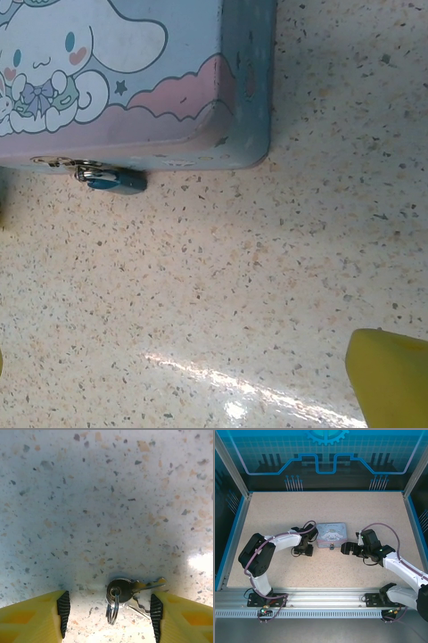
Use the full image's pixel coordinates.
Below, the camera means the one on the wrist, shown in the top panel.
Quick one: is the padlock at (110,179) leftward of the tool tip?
Yes.

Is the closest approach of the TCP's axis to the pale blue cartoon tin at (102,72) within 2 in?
No.

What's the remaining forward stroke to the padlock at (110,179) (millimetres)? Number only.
109

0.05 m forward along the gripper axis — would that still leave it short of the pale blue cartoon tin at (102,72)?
Yes.

